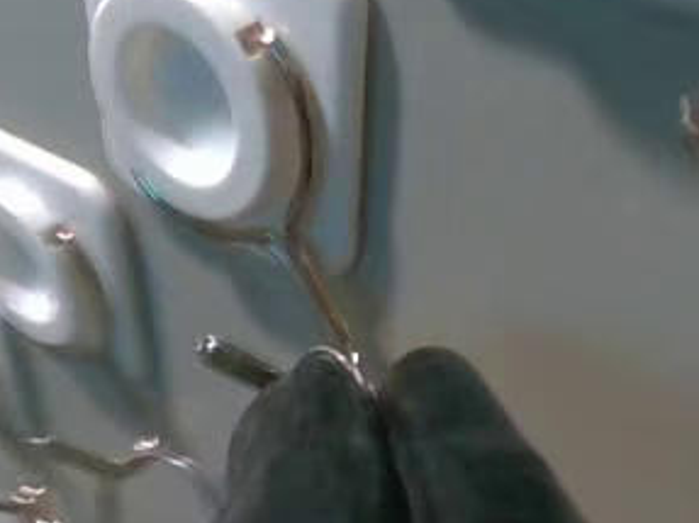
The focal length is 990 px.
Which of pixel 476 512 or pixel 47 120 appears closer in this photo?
pixel 476 512

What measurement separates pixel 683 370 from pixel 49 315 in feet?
0.373

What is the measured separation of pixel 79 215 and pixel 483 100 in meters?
0.080

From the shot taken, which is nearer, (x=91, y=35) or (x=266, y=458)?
(x=266, y=458)

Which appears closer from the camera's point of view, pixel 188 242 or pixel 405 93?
pixel 405 93

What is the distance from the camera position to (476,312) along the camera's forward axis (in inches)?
4.55

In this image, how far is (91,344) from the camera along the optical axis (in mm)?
177

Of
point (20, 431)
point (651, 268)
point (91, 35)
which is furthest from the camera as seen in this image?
point (20, 431)

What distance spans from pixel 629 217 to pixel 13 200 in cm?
10.7

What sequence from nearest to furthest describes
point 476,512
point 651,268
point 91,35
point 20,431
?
1. point 476,512
2. point 651,268
3. point 91,35
4. point 20,431

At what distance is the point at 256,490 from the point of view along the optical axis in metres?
0.072

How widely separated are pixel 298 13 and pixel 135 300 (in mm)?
74

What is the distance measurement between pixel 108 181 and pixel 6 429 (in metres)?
0.099

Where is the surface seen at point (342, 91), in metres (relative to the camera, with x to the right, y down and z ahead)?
(-0.001, -0.018, 0.110)

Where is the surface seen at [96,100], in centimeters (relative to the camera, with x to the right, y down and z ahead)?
(-3.7, -2.3, 14.4)

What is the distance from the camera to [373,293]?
0.125 meters

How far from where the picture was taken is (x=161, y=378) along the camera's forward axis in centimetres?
17.3

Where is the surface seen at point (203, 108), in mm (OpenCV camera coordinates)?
(-18, -19, 124)

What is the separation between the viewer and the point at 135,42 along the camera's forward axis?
0.122 metres

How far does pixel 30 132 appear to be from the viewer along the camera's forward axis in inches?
6.41

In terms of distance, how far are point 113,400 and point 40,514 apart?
0.065 meters

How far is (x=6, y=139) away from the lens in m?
0.166

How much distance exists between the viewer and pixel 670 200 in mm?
92
